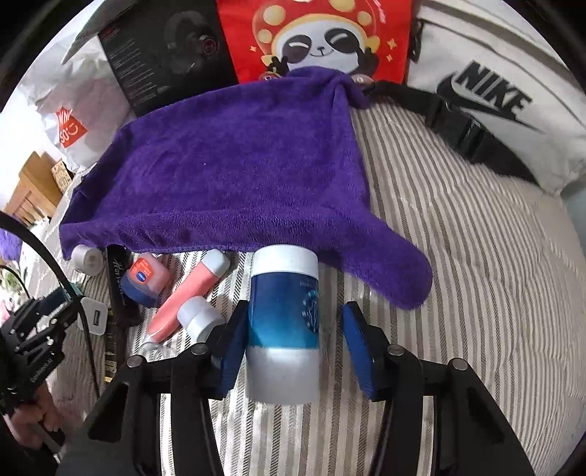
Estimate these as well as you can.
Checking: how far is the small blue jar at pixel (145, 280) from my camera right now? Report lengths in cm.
around 12.8cm
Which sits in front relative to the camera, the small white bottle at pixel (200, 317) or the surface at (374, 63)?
the small white bottle at pixel (200, 317)
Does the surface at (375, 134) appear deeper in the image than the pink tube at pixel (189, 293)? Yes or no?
yes
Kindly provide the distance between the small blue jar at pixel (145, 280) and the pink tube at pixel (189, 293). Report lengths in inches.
around 1.5in
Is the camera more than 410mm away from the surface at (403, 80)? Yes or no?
no
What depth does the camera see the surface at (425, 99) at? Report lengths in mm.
around 195mm
